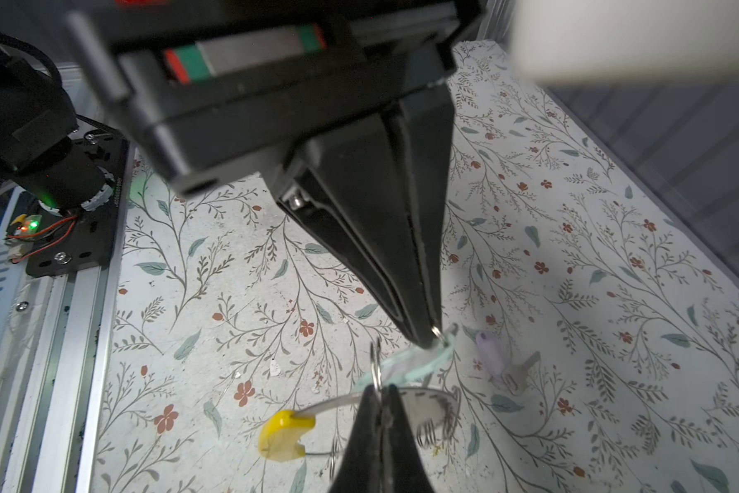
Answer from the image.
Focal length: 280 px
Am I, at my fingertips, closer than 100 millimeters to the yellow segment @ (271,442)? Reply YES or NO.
YES.
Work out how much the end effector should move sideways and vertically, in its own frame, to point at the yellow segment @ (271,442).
45 millimeters left, 34 millimeters down.
